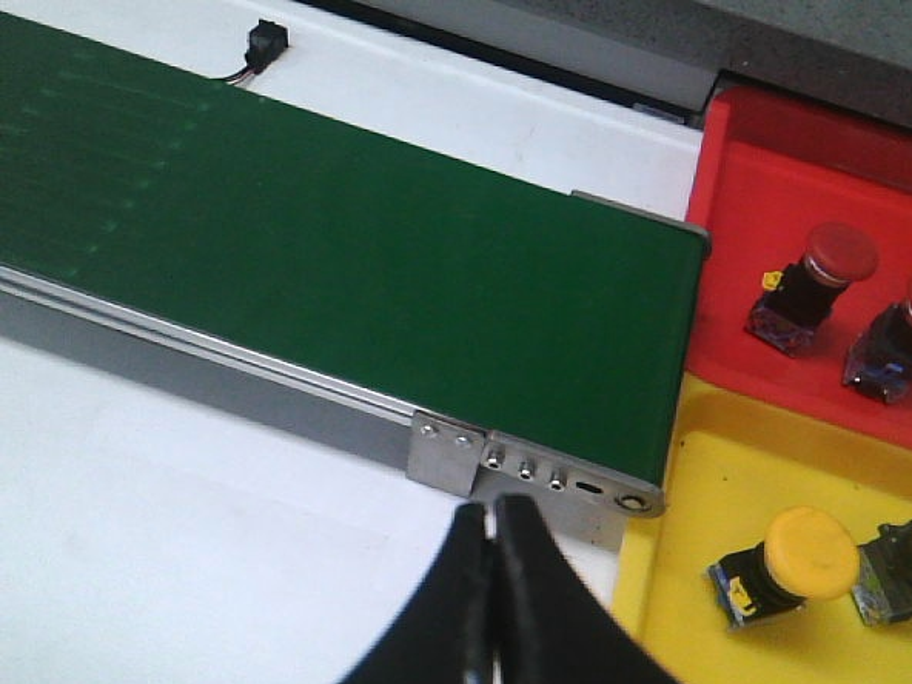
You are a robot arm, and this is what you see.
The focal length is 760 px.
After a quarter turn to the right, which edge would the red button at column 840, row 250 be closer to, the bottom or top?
bottom

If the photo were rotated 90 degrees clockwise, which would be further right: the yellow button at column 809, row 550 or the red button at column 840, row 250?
the red button

